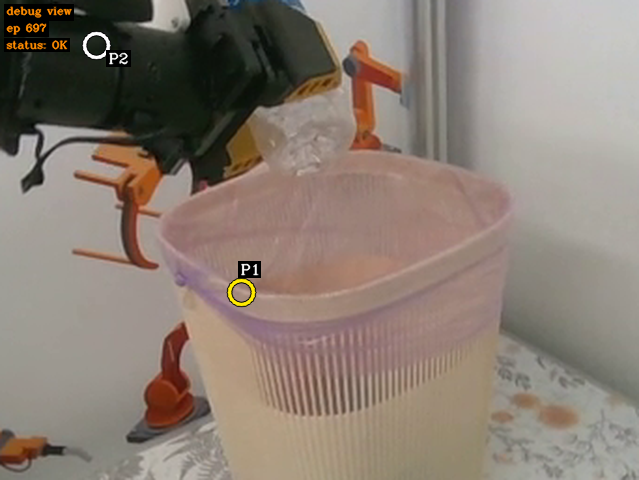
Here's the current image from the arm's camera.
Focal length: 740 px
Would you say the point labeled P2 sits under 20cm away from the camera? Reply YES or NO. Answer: NO
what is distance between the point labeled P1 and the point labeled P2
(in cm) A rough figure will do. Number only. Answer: 19
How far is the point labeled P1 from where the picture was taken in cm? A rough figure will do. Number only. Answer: 48
